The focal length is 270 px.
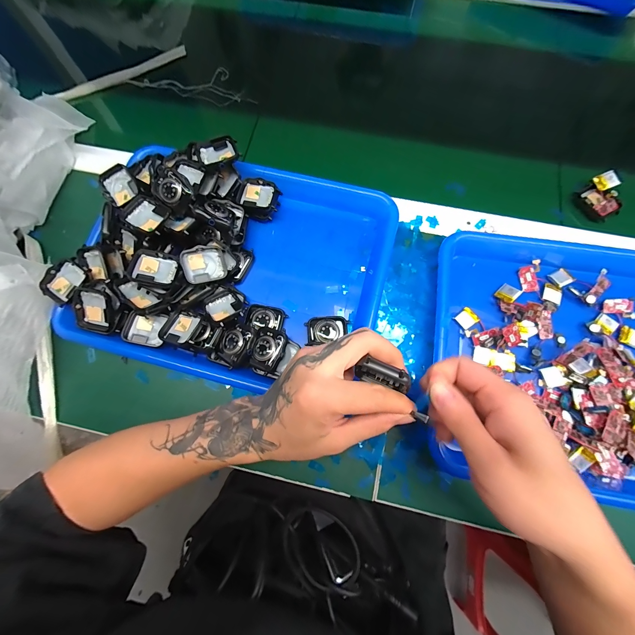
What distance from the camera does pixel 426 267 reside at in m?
0.319

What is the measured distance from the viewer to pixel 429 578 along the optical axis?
1.172ft

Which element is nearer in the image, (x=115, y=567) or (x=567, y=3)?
(x=115, y=567)

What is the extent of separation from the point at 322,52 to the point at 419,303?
3.521 ft

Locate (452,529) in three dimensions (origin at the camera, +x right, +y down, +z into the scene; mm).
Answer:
(418, 657, 845)

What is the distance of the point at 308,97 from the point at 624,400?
123.8cm

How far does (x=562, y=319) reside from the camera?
0.296 metres

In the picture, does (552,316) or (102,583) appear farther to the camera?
(552,316)

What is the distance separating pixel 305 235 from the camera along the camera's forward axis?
33.1 centimetres

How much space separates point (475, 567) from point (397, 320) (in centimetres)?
83.1

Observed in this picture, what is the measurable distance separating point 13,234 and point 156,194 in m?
0.190

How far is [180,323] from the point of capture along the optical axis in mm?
291

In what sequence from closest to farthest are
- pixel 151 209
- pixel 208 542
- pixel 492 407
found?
pixel 492 407 < pixel 151 209 < pixel 208 542

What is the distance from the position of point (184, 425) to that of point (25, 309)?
0.654ft

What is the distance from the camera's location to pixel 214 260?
11.75 inches

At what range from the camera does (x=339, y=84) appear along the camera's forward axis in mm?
947

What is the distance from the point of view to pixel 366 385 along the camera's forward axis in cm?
17.7

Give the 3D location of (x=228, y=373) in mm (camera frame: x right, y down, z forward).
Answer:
(-90, 57, 277)

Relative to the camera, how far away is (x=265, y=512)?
338 mm

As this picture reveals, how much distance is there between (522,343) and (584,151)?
43.27 inches

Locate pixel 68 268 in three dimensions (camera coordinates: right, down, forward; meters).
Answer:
(-0.264, -0.052, 0.290)

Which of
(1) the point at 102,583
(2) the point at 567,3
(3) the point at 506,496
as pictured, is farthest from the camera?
(2) the point at 567,3

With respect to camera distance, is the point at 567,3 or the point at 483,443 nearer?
the point at 483,443
